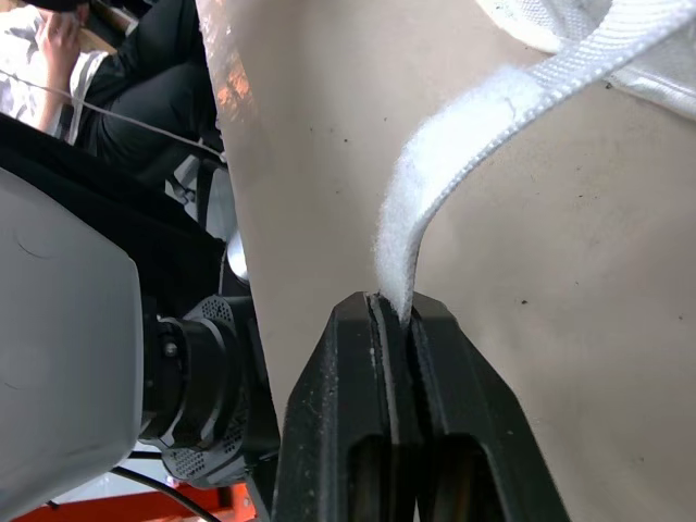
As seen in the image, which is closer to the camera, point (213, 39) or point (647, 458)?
point (647, 458)

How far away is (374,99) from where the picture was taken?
0.598ft

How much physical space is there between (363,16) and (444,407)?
19.6 cm

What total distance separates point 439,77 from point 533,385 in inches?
4.58

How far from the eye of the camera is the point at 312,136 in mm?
202

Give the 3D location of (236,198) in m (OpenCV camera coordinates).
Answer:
(-0.059, -0.035, 0.227)

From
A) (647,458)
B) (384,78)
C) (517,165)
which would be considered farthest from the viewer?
(384,78)

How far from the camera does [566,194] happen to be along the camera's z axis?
0.12 metres

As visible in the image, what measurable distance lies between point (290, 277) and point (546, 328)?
0.11 metres

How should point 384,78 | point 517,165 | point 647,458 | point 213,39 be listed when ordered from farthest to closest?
point 213,39
point 384,78
point 517,165
point 647,458

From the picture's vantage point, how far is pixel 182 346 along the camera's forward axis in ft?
0.90

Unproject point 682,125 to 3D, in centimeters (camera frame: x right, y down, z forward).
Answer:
(8.7, -3.6, 10.8)

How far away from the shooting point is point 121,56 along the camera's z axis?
3.436 ft

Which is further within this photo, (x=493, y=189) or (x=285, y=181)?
(x=285, y=181)

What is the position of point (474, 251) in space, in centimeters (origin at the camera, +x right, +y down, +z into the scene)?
(4.1, -0.4, 13.6)

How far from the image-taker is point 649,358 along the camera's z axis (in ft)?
0.34

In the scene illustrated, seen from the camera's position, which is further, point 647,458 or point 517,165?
point 517,165

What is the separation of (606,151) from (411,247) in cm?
7.5

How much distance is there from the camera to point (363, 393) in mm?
61

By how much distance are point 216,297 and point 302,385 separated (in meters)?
0.28

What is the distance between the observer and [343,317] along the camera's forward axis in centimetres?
7.4

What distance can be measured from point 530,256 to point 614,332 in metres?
0.03

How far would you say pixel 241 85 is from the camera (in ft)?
0.83
